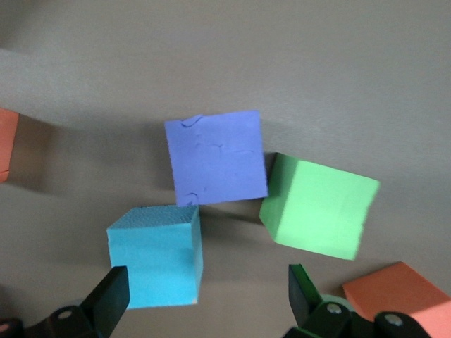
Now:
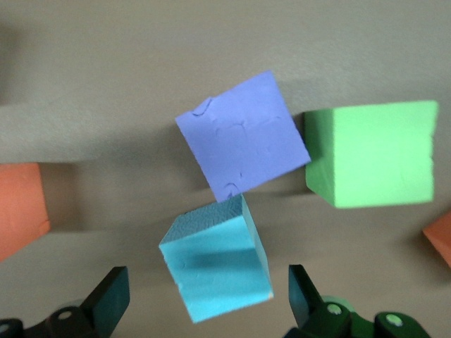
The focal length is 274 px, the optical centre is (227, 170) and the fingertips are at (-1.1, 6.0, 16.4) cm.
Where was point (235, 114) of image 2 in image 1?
[217, 136]
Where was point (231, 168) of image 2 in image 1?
[198, 181]
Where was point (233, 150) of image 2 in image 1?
[205, 166]
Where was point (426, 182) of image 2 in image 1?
[353, 244]
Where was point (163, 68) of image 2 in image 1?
[168, 72]
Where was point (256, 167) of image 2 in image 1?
[221, 187]
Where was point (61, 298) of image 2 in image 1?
out of view
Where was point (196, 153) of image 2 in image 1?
[173, 158]
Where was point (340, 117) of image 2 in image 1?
[302, 168]
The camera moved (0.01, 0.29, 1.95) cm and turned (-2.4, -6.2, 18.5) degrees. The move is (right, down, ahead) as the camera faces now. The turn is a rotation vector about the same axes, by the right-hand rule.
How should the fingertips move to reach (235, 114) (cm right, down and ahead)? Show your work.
Match in image 1: (217, 136)
Lens distortion: small
Corrected for the turn = (217, 136) rotated by (2.4, 6.2, -18.5) degrees = (234, 125)
Parallax in y = 125 - 114 = 11 px
Pixels from centre = 125 - 170 = -45 px
Depth = (focal length * move down - pixels from centre * move ahead) / parallax = (274 * 0.29 - (-45) * 1.95) / 11 = (79.46 - (-87.75)) / 11 = 167.21 / 11 = 15.2 cm
Right of the camera = (x - centre x) * depth / focal length = (235 - 227) * 15.2 / 274 = 0.4 cm
Down from the camera = (y - centre y) * depth / focal length = (114 - 170) * 15.2 / 274 = -3.1 cm
Offset = (right, down, depth) - fingertips = (0.4, -3.1, 15.2) - (-1.1, 6.0, 16.4) = (1.5, -9.1, -1.2) cm
Between the fingers? no
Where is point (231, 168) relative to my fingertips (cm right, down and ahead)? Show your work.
Match in image 1: (198, 181)
Lens distortion: small
Corrected for the turn = (198, 181) rotated by (2.4, 6.2, -18.5) degrees = (230, 174)
Parallax in y = 174 - 168 = 6 px, too small to triangulate
Estimated depth ~ 16.4 cm
Right of the camera = (x - centre x) * depth / focal length = (231 - 227) * 16.4 / 274 = 0.2 cm
Down from the camera = (y - centre y) * depth / focal length = (168 - 170) * 16.4 / 274 = -0.1 cm
Offset = (right, down, depth) - fingertips = (0.2, -0.1, 16.4) - (-1.1, 6.0, 16.4) = (1.3, -6.1, 0.0) cm
Between the fingers? no
